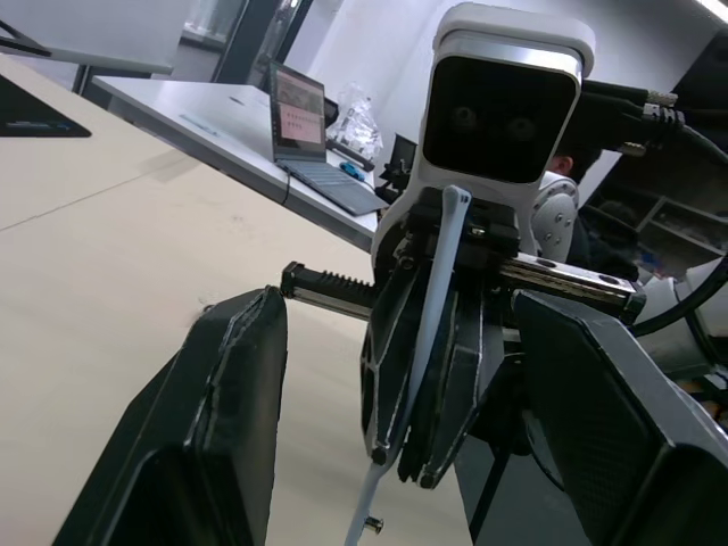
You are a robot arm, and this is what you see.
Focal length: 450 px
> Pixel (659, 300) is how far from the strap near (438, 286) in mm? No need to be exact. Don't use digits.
two hundred seventy-nine millimetres
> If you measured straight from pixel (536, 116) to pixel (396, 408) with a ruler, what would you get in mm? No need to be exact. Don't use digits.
ninety-five millimetres
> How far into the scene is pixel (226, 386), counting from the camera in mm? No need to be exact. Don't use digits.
sixty-one millimetres
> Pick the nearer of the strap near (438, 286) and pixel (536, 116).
the strap near (438, 286)
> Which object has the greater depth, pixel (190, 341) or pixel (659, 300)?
pixel (659, 300)
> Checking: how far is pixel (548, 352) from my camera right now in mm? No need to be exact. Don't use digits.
eighty-three millimetres
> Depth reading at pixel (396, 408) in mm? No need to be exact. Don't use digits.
eighty-eight millimetres
